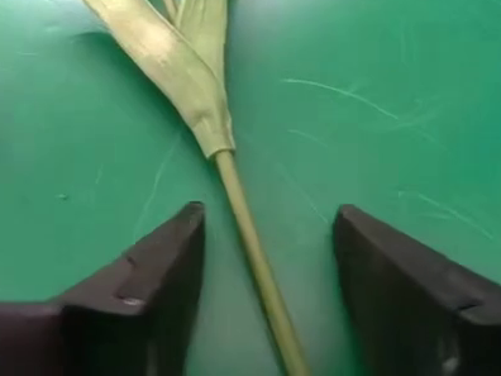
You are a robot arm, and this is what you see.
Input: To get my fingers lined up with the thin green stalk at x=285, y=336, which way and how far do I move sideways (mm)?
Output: 4 millimeters right
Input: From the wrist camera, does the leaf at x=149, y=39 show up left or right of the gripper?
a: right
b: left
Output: b
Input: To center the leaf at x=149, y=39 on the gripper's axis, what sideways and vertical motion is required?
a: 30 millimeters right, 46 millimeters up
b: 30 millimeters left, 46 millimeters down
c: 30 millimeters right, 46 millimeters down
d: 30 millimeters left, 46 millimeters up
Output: d
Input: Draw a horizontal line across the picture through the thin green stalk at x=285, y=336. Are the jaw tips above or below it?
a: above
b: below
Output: a
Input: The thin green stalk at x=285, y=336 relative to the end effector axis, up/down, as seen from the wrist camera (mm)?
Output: 14 millimeters down
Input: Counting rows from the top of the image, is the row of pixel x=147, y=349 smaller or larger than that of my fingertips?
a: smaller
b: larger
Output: b
